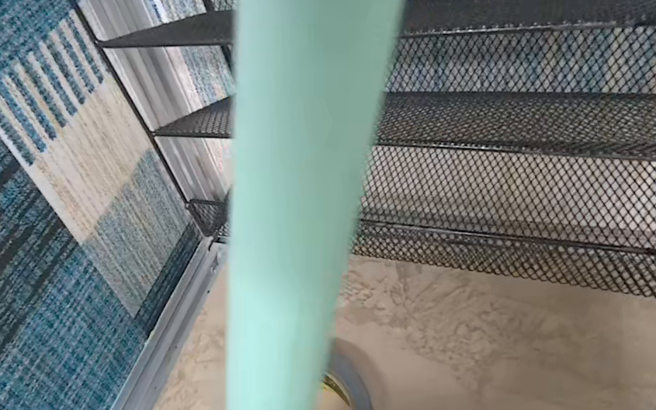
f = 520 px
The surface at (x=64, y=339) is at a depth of 17.0 inches.
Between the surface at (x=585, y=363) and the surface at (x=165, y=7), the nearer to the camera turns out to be the surface at (x=585, y=363).
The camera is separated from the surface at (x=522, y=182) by 17.4 inches.
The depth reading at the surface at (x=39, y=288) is 15.9 inches.
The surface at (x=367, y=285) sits 18.8 inches from the camera.
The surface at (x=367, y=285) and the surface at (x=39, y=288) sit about 11.2 inches from each other.
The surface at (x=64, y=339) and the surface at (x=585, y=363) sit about 16.4 inches from each other.
